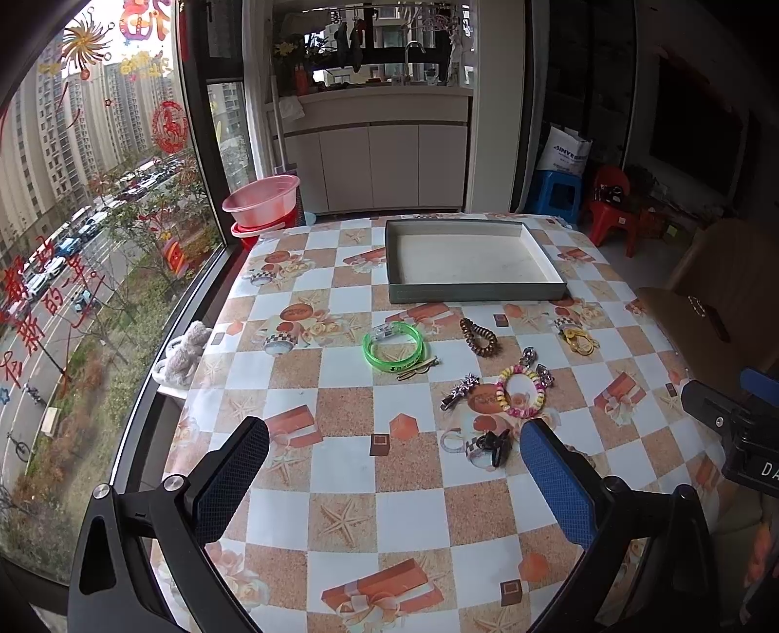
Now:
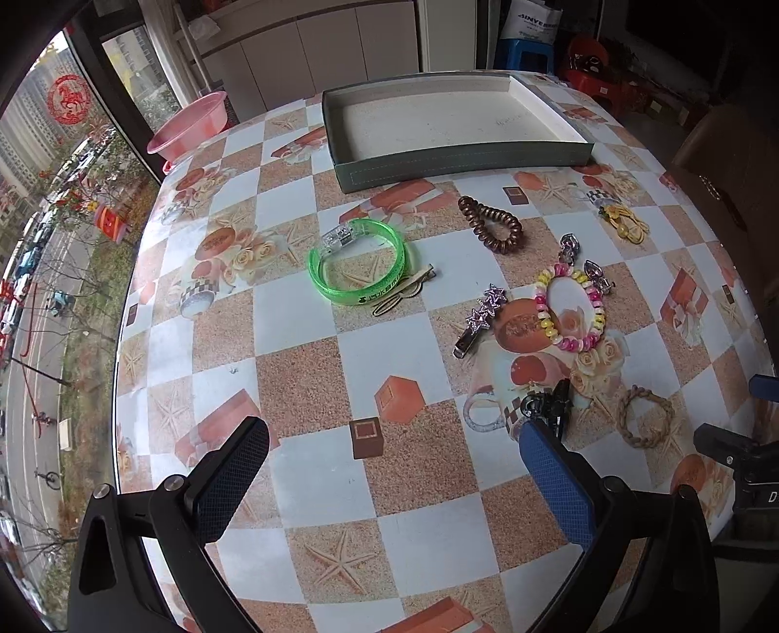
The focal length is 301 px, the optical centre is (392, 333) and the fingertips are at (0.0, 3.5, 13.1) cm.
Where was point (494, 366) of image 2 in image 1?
[463, 418]
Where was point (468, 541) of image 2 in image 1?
[431, 519]
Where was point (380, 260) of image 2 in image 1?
[407, 349]
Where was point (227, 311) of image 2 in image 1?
[301, 357]
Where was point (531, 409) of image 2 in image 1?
[483, 445]
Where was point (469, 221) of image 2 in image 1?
[464, 334]
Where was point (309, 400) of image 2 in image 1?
[348, 418]
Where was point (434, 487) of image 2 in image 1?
[415, 480]
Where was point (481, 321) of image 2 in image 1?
[459, 391]
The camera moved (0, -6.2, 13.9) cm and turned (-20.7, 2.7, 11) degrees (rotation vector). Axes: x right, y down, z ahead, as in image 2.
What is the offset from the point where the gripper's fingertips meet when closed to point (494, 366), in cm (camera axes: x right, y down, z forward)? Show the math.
Same point in image 1: (463, 418)
Lens distortion: small
Corrected for the turn = (463, 418) rotated by (20.7, -2.7, -11) degrees = (450, 294)
Parallax in y = 294 - 366 = -72 px
Pixels from centre = 294 - 333 = -39 px
Depth = (focal length * move down - pixels from centre * move ahead) / parallax = (301 * (-6.2) - (-39) * 13.9) / (-72) = (-1866.2 - (-542.1)) / (-72) = -1324.1 / (-72) = 18.4 cm
Right of the camera ~ 6.5 cm
Down from the camera ~ 2.2 cm
From the fingertips = (right, down, depth) - fingertips = (6.5, 2.2, 18.4) - (0.0, 3.5, 13.1) = (6.5, -1.3, 5.3) cm
Is that point where the fingertips would close? no
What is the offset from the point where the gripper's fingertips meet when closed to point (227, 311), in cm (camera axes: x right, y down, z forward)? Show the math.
Same point in image 1: (301, 357)
Lens distortion: too large to triangulate
Depth ~ 23.2 cm
Right of the camera ~ -14.3 cm
Down from the camera ~ -1.9 cm
From the fingertips = (right, down, depth) - fingertips = (-14.3, -1.9, 23.2) - (0.0, 3.5, 13.1) = (-14.3, -5.4, 10.1) cm
Is that point where the fingertips would close? no
